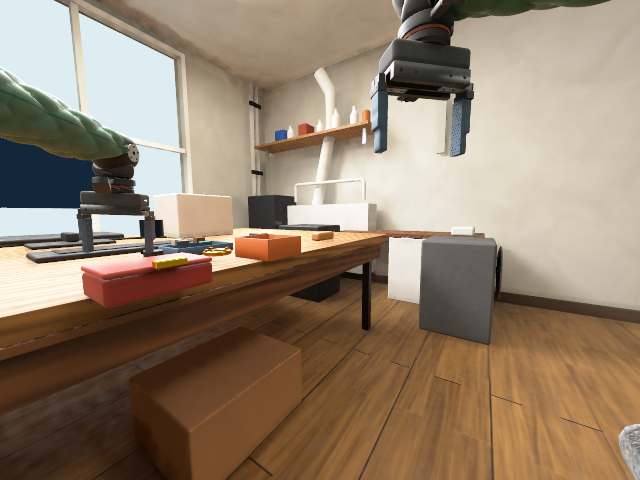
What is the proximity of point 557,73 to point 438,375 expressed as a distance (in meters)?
2.824

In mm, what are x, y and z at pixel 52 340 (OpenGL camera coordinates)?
(-470, -177, -430)

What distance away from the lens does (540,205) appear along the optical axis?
2.353 meters

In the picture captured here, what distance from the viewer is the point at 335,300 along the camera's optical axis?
263.4 cm

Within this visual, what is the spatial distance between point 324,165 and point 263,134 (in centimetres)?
156.8

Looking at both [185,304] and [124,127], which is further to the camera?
[124,127]

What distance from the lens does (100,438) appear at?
1.020 meters

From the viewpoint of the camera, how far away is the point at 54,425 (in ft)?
3.558

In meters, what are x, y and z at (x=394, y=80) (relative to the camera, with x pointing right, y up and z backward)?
(0.095, 0.204, -0.313)

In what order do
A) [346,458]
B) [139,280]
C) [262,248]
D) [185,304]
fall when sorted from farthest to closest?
[346,458] > [262,248] > [185,304] > [139,280]

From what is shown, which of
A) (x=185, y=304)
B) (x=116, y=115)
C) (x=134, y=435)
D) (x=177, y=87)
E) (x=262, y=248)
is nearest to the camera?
(x=185, y=304)

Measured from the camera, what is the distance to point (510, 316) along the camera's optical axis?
2201 millimetres

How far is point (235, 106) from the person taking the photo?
373.7 centimetres

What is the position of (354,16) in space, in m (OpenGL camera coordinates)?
(0.365, 2.363, -2.590)

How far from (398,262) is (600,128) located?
2031mm

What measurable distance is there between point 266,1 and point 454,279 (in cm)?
308.9

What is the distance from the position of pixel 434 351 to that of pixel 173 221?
6.408ft

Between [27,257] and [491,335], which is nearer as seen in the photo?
[27,257]

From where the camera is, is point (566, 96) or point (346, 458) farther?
point (566, 96)

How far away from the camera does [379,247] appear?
1850mm

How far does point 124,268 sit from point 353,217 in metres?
2.725

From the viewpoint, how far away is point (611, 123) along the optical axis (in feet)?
6.756

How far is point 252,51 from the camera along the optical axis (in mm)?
3137
